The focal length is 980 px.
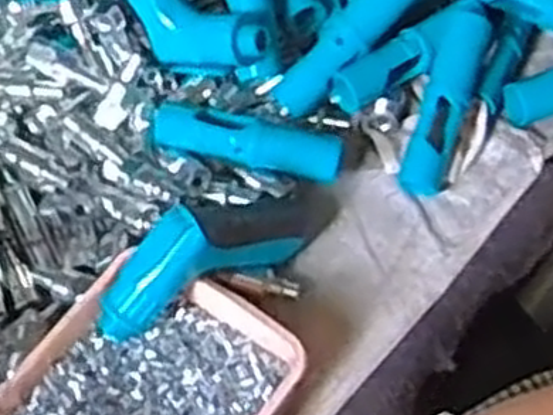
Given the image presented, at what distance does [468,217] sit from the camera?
644mm

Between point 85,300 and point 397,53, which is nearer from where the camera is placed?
point 85,300

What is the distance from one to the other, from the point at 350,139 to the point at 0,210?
0.776ft

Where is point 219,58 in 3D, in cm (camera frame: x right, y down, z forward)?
(-3.7, -9.7, 65.0)

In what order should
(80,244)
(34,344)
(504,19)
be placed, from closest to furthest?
(34,344) → (80,244) → (504,19)

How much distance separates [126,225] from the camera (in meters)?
0.63

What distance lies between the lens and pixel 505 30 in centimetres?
69.9

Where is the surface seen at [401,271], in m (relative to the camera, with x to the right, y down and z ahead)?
(0.080, 0.041, 0.623)

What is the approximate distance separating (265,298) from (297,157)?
9.4 cm

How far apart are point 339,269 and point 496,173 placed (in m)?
0.13

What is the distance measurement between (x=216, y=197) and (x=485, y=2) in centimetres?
23.5

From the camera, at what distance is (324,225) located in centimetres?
64.6

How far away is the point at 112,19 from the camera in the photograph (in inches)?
26.28

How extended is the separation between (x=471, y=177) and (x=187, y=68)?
0.20 m

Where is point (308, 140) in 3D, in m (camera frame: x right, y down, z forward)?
(0.020, -0.042, 0.632)

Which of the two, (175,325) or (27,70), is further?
(27,70)

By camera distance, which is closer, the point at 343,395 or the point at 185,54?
the point at 343,395

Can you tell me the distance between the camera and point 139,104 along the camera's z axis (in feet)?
2.17

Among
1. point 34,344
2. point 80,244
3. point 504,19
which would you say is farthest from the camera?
point 504,19

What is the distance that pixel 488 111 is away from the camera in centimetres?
67.8

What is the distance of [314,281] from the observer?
62.9 cm

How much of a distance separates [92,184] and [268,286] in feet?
0.46

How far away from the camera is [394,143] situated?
0.67 m
